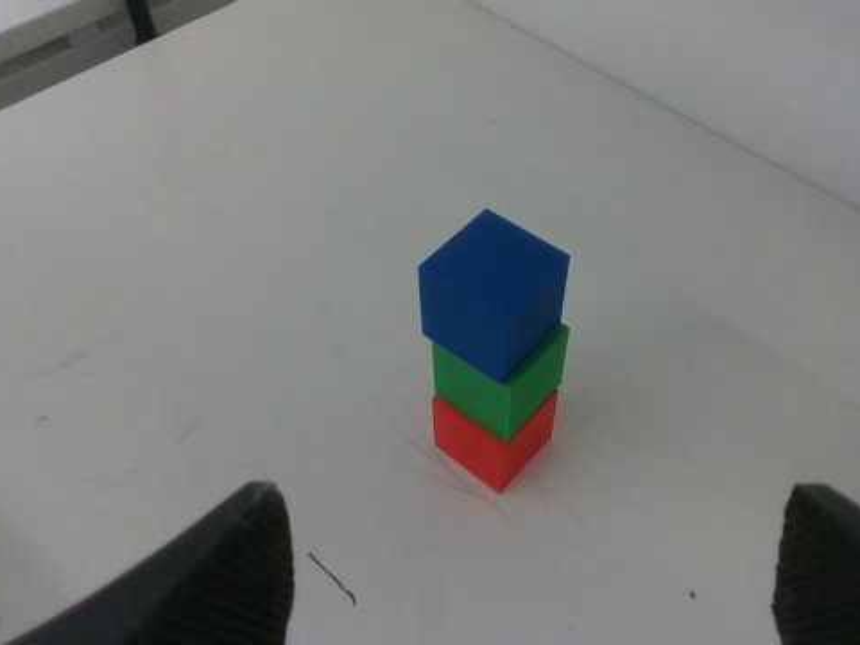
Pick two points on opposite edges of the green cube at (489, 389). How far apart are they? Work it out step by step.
Real size ~ 6.4 cm
Opposite edges: (442, 397), (560, 379)
Size in the image = sqrt((560 - 442)**2 + (397 - 379)**2) = 119 px
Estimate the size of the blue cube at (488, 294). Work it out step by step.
Real size ~ 6.7 cm
Opposite edges: (452, 351), (528, 234)
Size in the image = sqrt((528 - 452)**2 + (351 - 234)**2) = 140 px
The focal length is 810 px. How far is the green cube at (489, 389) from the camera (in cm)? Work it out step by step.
Depth = focal length * real size / size in the image = 810 * 6.4 / 119 = 43.6 cm
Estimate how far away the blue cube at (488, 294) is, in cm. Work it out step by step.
Depth = focal length * real size / size in the image = 810 * 6.7 / 140 = 38.8 cm
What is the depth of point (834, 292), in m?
0.573
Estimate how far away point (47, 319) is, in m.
0.537
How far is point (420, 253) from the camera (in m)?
0.580
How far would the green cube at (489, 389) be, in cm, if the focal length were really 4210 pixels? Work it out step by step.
Depth = focal length * real size / size in the image = 4210 * 6.4 / 119 = 226.4 cm
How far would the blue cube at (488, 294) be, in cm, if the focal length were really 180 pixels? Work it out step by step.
Depth = focal length * real size / size in the image = 180 * 6.7 / 140 = 8.6 cm
